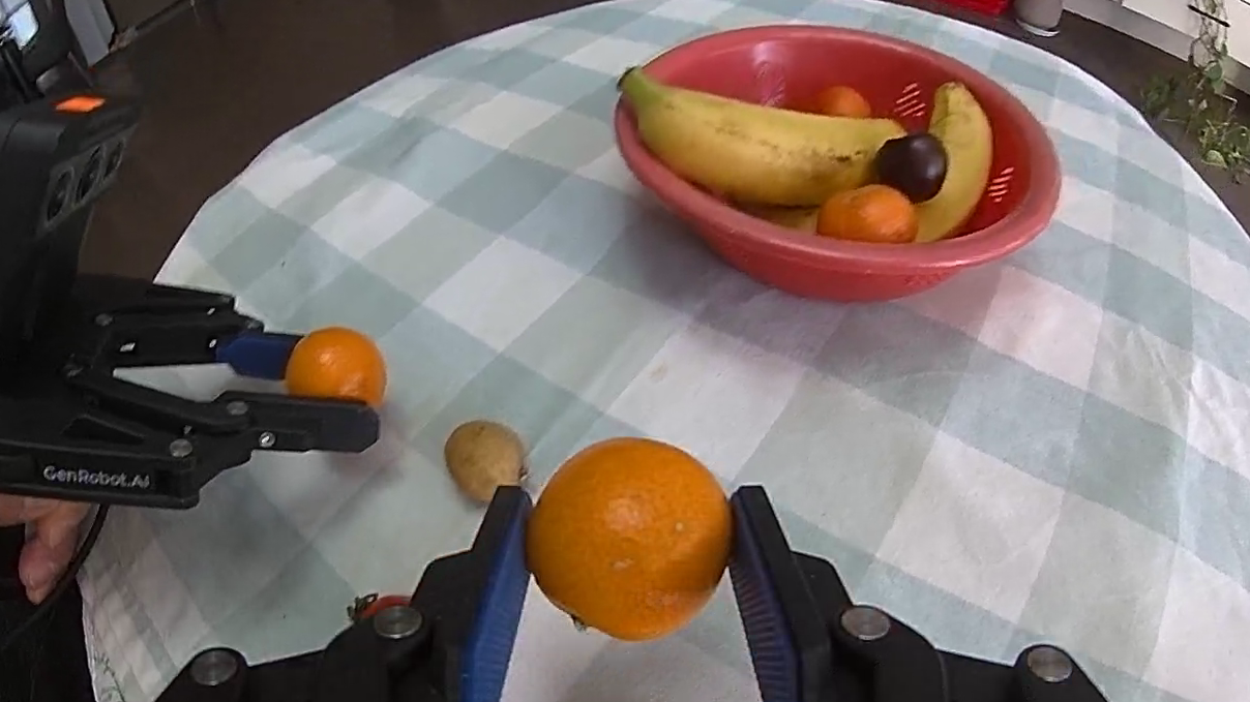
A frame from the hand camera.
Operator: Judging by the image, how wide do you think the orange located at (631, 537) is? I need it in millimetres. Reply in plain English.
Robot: The physical width of the orange located at (631, 537) comes out to 36 mm.
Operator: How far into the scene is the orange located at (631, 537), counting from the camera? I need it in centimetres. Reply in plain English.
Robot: The camera sees the orange located at (631, 537) at a depth of 10.2 cm.
